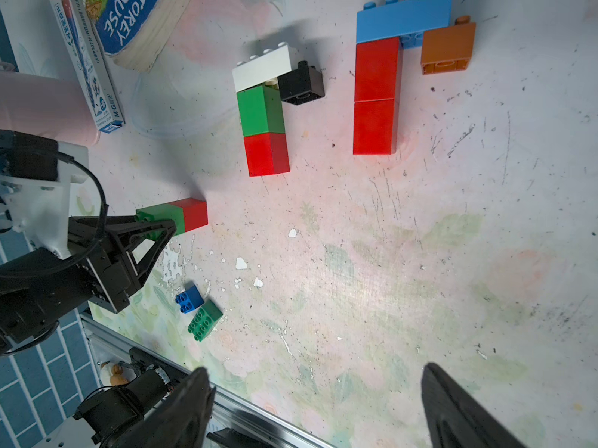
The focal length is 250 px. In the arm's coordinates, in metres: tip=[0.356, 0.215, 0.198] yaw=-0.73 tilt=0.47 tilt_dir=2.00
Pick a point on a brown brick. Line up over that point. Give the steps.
Brown brick: pixel (449, 49)
Going straight down, the gripper lands at: (389, 235)
Gap right in the picture ~ 0.033 m
Gap up in the picture ~ 0.140 m
Picture right, in the arm's axes = (cos(yaw), sin(yaw)) = (cos(-0.73), sin(-0.73)) = (0.745, -0.667)
Picture up, in the arm's axes = (-sin(yaw), cos(yaw)) = (0.667, 0.745)
Move = gap right * picture right + gap up * picture up = 0.033 * (0.745, -0.667) + 0.140 * (0.667, 0.745) = (0.118, 0.082) m
Target = tip + move = (0.356, 0.215) + (0.118, 0.082) = (0.474, 0.297) m
Distance to move = sqrt(0.118**2 + 0.082**2) = 0.144 m
Lined up to begin with (within 0.02 m)? 0.144 >= 0.02, so no
